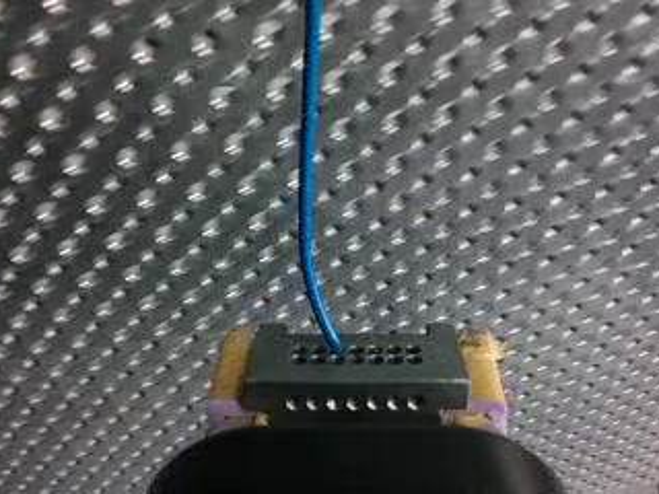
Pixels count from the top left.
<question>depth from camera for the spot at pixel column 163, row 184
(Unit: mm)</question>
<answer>Approx. 252 mm</answer>
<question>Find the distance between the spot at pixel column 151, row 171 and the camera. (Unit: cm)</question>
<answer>Approx. 24.8 cm</answer>
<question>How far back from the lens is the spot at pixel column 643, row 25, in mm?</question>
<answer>Approx. 221 mm</answer>
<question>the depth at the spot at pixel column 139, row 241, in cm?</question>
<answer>Approx. 27.2 cm</answer>
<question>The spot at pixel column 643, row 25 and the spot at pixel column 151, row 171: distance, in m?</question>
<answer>Approx. 0.191 m</answer>
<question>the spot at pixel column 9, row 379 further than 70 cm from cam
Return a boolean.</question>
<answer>False</answer>
